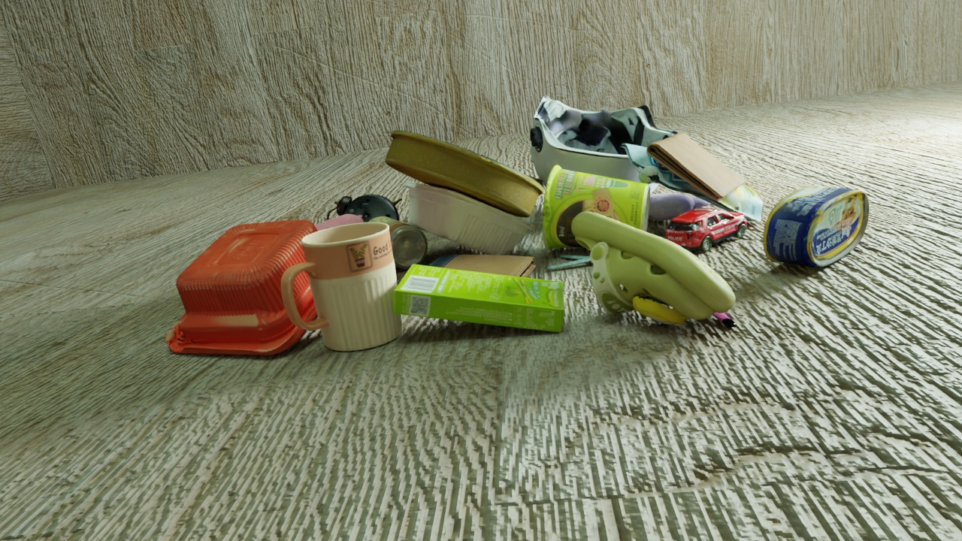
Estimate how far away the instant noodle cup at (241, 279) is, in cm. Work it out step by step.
Edges: (177, 288), (311, 289)
Actual span ≈ 14.2 cm
Span in pixels = √((311 − 177)² + (289 − 288)²) = 134 px
Focal length ≈ 690 px
Distance from the camera = focal length × actual span / span in pixels = 690 × 14.2 / 134 = 73.1 cm
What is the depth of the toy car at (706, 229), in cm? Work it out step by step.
Edges: (672, 241), (742, 213)
Actual span ≈ 9.2 cm
Span in pixels = √((742 − 672)² + (241 − 213)²) = 75 px
Distance from the camera = focal length × actual span / span in pixels = 690 × 9.2 / 75 = 84.6 cm
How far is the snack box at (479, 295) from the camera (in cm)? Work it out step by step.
Edges: (396, 287), (565, 307)
Actual span ≈ 16.4 cm
Span in pixels = √((565 − 396)² + (307 − 287)²) = 170 px
Distance from the camera = focal length × actual span / span in pixels = 690 × 16.4 / 170 = 66.6 cm
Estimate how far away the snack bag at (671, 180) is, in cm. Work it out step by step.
Edges: (629, 158), (762, 208)
Actual span ≈ 19.1 cm
Span in pixels = √((762 − 629)² + (208 − 158)²) = 142 px
Distance from the camera = focal length × actual span / span in pixels = 690 × 19.1 / 142 = 92.8 cm
